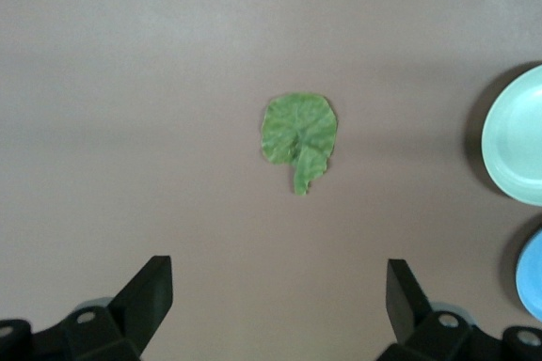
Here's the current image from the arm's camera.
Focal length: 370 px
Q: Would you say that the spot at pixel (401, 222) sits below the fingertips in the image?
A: No.
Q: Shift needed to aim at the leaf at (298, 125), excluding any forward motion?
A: I'd say 0.1 inches to the right and 2.0 inches up.
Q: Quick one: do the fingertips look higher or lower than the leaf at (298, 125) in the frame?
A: The fingertips are lower in the frame.
